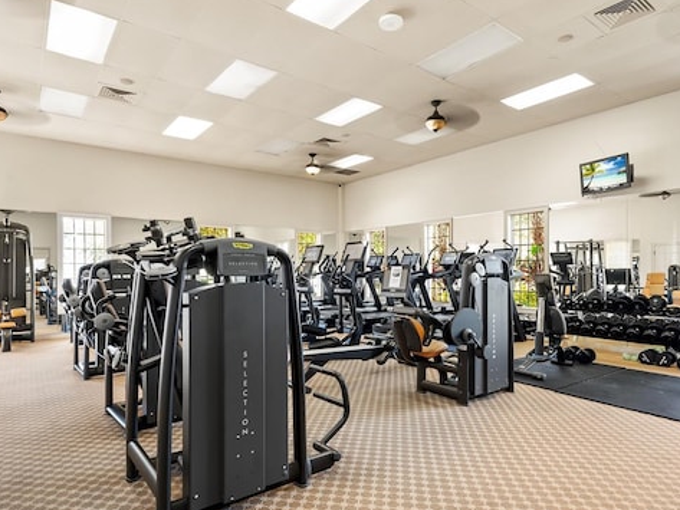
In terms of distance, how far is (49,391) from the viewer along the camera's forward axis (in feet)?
15.8

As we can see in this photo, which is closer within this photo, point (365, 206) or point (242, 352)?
point (242, 352)

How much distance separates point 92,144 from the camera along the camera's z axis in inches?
354

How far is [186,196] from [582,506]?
950 centimetres

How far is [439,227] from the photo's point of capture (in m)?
9.92

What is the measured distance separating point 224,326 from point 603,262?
20.7 feet

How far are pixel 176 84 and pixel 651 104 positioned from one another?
21.9 feet

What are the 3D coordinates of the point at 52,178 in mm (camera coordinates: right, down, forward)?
(-5391, -1430, 8775)

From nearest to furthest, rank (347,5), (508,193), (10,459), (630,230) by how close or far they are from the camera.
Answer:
1. (10,459)
2. (347,5)
3. (630,230)
4. (508,193)

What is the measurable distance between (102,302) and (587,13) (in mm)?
5171

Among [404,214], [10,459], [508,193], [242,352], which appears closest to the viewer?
[242,352]

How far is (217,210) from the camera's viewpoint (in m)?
10.4

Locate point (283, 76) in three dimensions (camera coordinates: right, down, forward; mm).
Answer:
(-703, -2297, 5782)

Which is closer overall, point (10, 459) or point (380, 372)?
point (10, 459)

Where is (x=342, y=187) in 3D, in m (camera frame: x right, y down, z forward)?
(0.12, -1.89, 12.37)

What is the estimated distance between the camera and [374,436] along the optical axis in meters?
3.32

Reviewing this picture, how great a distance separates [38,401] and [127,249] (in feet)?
6.81

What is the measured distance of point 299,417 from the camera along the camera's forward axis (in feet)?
8.33

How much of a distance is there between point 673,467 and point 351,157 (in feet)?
26.4

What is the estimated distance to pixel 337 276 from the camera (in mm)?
7818

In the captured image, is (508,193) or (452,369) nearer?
(452,369)

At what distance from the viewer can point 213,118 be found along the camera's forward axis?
24.1 feet

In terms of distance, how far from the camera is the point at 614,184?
20.8 feet
